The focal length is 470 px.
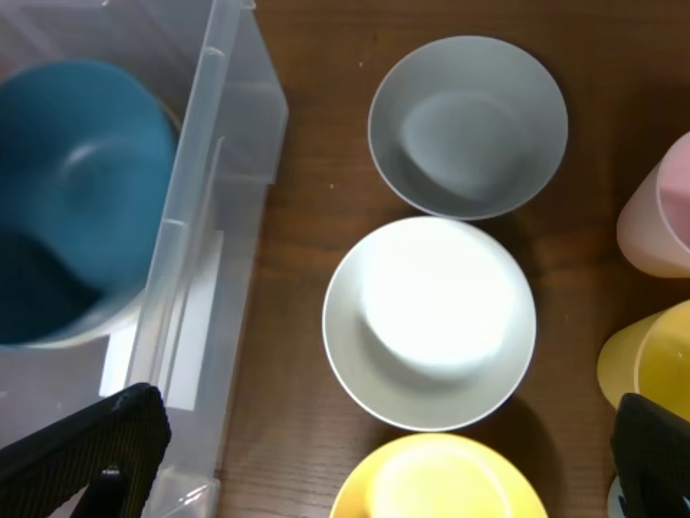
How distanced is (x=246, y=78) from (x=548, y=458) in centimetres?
28.8

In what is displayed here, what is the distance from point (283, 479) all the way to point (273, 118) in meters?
0.24

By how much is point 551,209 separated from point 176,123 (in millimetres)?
236

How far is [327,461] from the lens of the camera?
0.30m

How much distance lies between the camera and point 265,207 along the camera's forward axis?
1.116ft

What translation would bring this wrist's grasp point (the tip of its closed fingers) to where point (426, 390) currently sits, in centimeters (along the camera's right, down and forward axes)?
(4.3, 4.7, 19.2)

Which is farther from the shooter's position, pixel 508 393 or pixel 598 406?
pixel 598 406

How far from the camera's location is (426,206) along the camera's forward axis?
0.30m

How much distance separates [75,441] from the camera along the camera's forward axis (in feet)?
0.25

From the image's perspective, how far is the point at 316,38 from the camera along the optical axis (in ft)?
1.17

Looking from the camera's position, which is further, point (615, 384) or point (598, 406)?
point (598, 406)

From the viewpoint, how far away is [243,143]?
282 mm

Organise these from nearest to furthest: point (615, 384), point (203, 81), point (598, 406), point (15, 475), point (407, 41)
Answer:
point (15, 475) → point (203, 81) → point (615, 384) → point (598, 406) → point (407, 41)

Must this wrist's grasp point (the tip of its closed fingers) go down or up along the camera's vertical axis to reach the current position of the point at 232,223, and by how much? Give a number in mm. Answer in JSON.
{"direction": "up", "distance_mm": 57}

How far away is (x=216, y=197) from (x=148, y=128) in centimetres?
8.0

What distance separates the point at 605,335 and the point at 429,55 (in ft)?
0.69

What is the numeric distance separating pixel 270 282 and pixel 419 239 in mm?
112

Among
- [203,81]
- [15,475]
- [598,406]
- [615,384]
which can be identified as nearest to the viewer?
[15,475]

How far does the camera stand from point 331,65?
351 mm

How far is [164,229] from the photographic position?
0.20 meters

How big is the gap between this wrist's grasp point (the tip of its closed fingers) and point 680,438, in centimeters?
5.2

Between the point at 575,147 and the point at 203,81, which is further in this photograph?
the point at 575,147

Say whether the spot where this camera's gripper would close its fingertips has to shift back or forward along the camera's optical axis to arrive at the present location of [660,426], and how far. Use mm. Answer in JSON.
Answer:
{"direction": "back", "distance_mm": 21}

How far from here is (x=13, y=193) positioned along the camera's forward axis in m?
0.32

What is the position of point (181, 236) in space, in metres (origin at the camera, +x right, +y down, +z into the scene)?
(-0.068, -0.009, 0.202)

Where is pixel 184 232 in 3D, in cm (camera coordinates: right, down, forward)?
(-6.7, -1.1, 20.3)

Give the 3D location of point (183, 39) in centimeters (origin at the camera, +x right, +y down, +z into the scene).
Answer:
(-10.4, -14.2, 30.9)
